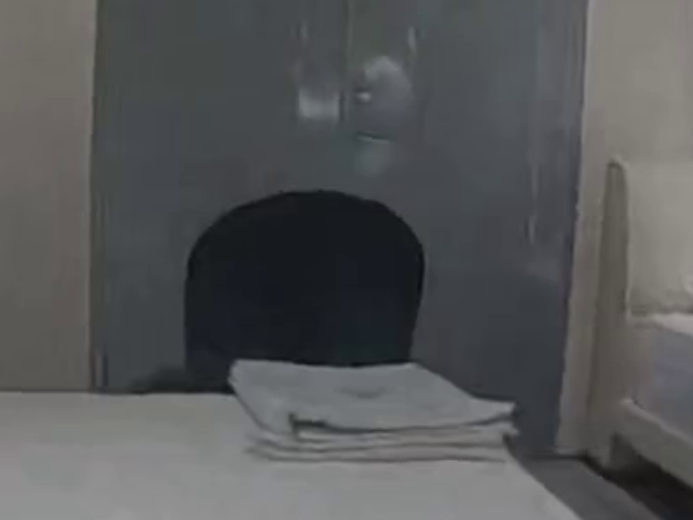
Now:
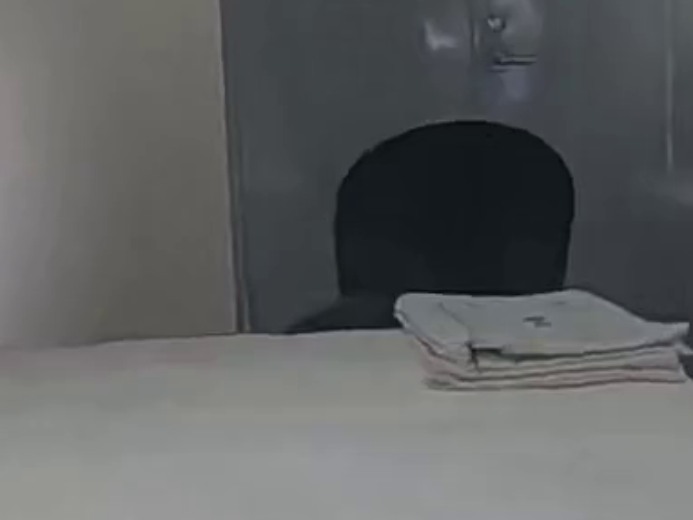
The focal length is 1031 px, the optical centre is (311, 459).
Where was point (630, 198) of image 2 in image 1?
[485, 275]
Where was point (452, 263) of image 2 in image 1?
[297, 331]
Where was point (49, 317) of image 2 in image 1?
out of view
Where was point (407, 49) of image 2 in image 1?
[277, 116]
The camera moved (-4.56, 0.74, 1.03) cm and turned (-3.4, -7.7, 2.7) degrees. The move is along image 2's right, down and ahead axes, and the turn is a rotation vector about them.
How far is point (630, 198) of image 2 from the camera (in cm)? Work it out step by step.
Same point in image 1: (485, 275)
Lens distortion: too large to triangulate
Estimated depth ≈ 288.1 cm
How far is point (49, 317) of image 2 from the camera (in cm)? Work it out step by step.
Same point in image 1: out of view, so can't triangulate
Estimated depth ≈ 294.3 cm
